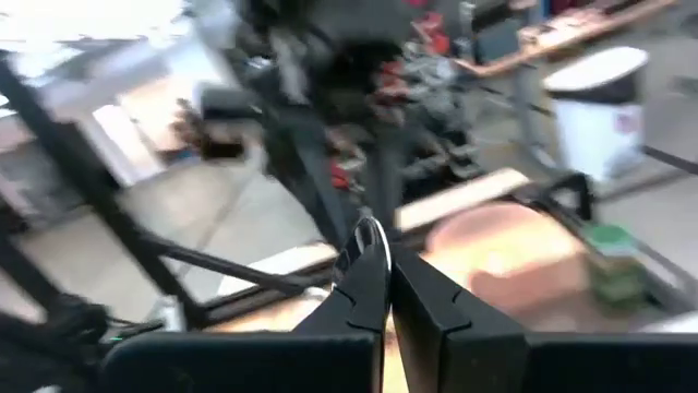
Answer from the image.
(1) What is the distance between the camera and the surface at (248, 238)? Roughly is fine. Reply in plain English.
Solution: Maybe 3.1 metres.
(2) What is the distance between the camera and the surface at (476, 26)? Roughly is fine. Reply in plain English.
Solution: Maybe 2.0 metres.
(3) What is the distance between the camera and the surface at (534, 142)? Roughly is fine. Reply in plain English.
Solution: Maybe 2.5 metres.
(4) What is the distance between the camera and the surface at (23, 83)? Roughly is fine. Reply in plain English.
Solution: Maybe 0.5 metres.
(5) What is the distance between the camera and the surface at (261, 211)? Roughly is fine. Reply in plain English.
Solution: Maybe 3.6 metres.
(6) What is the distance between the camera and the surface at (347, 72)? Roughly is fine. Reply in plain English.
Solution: Maybe 0.2 metres.
